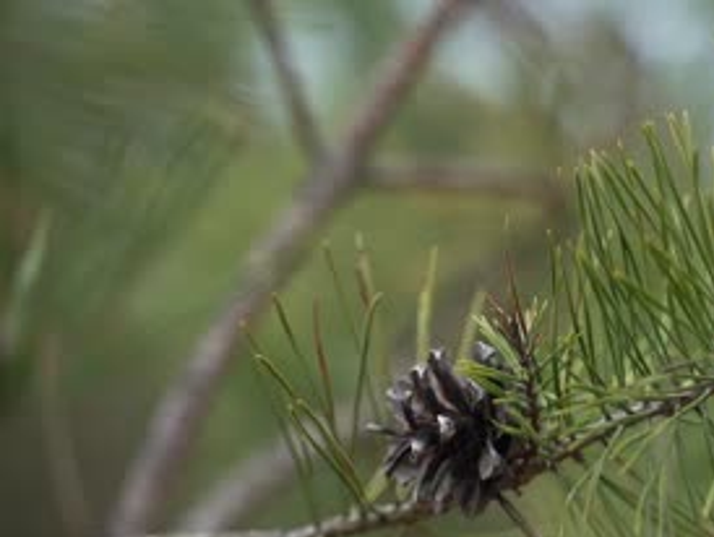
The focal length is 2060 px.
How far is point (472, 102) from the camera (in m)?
1.085
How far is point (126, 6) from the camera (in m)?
0.797
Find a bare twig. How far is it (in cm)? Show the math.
Pixel: (465, 181)
Endpoints: (366, 173), (558, 188)
Span in pixels = sqrt((558 - 366)^2 + (188 - 173)^2) = 193 px
Real span ≈ 8.0 cm
Depth = focal length * real span / span in pixels = 2060 * 8.0 / 193 = 85.4 cm
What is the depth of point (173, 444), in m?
0.725
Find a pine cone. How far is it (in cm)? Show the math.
Pixel: (446, 436)
Endpoints: (433, 350), (462, 509)
Span in pixels = sqrt((462 - 433)^2 + (509 - 350)^2) = 162 px
Real span ≈ 3.8 cm
Depth = focal length * real span / span in pixels = 2060 * 3.8 / 162 = 48.3 cm
